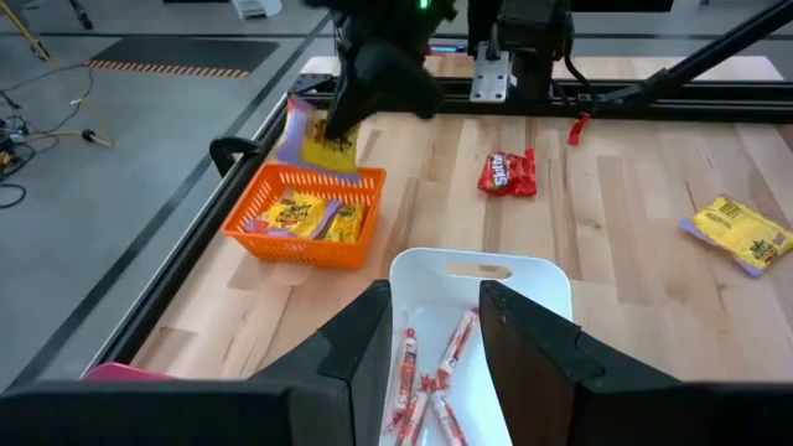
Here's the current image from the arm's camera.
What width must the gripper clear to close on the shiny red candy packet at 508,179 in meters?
approx. 0.062 m
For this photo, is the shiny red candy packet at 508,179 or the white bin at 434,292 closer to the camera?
the white bin
